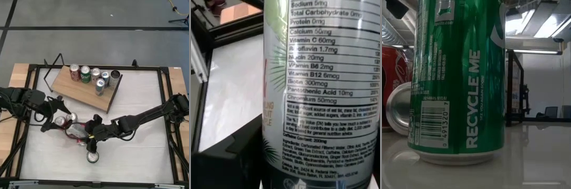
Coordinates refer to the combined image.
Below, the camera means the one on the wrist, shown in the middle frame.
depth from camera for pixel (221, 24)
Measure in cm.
47.7 cm.
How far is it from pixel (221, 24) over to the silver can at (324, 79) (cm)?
49.0 cm.
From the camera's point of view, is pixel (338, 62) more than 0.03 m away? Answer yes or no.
Yes.
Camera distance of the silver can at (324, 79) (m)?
0.062 m.
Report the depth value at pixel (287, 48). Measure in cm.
6.5 cm.
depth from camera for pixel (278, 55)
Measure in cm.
6.8 cm.
